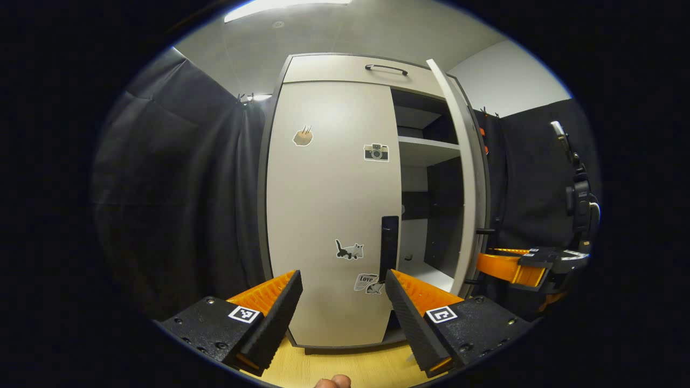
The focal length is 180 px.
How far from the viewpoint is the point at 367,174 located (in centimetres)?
30.1

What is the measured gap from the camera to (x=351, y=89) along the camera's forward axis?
304 mm

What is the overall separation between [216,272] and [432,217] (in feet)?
3.25

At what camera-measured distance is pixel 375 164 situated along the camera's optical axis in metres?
0.30

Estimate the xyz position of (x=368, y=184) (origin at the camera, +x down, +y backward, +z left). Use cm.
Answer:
(-2.5, -30.0, -4.3)

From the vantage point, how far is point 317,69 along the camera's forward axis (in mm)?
298

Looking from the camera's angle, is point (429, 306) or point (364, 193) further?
point (364, 193)

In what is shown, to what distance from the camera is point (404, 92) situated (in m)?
0.34

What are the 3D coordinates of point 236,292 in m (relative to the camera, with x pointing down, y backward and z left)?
(0.568, -0.638, 0.567)

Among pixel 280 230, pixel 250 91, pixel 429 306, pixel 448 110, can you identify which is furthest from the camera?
pixel 250 91

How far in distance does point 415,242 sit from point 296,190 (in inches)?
23.08

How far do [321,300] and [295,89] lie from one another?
50.3cm

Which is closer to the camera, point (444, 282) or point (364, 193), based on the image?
point (364, 193)

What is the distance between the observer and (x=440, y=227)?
543 millimetres

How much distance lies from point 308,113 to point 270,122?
0.08 meters

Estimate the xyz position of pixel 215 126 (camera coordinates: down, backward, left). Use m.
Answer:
(-0.402, -0.621, 0.654)

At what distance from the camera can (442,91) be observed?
1.080ft

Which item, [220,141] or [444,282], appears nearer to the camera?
[444,282]

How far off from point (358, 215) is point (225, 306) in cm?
25.6

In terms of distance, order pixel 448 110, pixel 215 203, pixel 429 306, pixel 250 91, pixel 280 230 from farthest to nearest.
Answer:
pixel 250 91 > pixel 215 203 > pixel 448 110 > pixel 280 230 > pixel 429 306

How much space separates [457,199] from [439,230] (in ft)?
0.54

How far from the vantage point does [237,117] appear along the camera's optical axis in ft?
2.60

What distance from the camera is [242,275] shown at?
2.355ft
